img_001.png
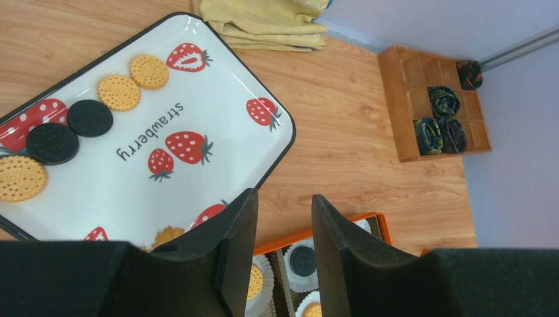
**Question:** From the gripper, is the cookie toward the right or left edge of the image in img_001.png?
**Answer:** left

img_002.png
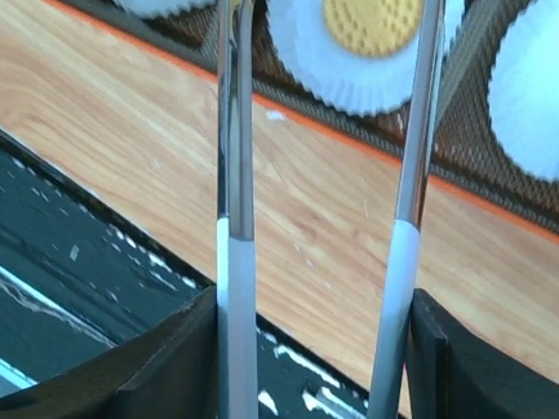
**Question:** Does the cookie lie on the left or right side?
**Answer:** right

